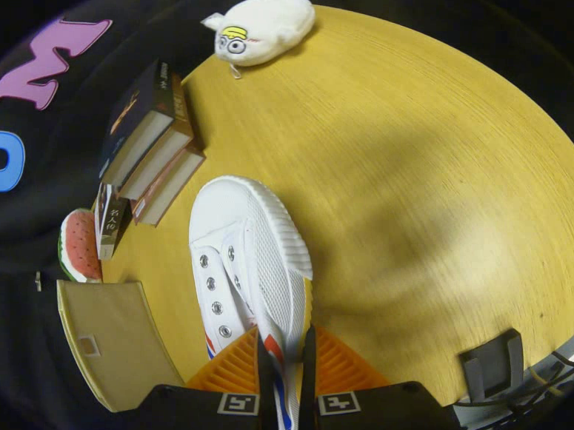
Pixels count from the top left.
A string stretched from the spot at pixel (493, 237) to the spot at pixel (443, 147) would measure 10.0 centimetres.
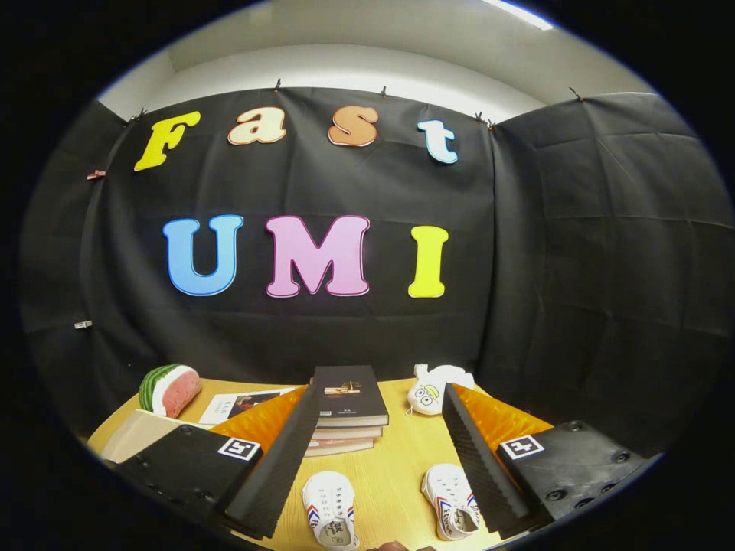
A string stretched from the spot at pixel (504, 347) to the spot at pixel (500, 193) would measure 89.2 centimetres.
